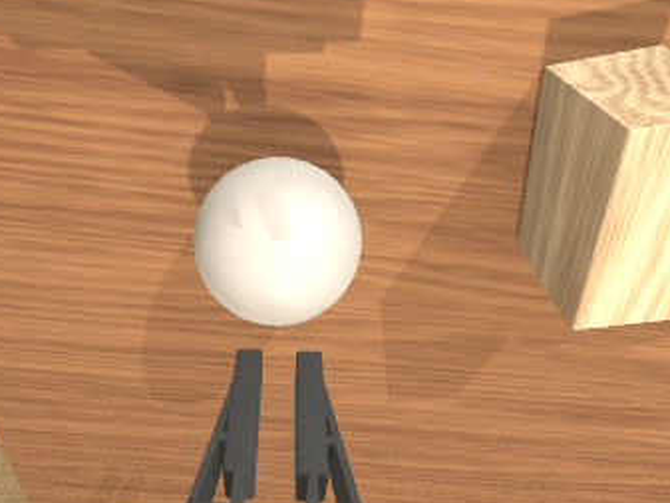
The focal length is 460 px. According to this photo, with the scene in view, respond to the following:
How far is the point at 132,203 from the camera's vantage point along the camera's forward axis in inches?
8.04

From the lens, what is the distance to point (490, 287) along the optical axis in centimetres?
25.8

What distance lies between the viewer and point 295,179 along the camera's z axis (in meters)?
0.159

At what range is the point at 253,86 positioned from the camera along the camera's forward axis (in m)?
0.175

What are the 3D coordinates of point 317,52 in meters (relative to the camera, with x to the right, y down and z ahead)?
(-0.008, -0.074, 0.170)

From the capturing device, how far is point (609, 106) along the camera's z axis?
0.153 m

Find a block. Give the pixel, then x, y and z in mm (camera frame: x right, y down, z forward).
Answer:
(637, 181), at (90, -21, 152)

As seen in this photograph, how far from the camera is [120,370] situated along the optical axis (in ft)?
0.930

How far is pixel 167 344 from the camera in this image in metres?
0.270

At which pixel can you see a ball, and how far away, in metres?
(277, 241), 0.150 metres

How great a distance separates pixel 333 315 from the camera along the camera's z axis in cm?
26.3
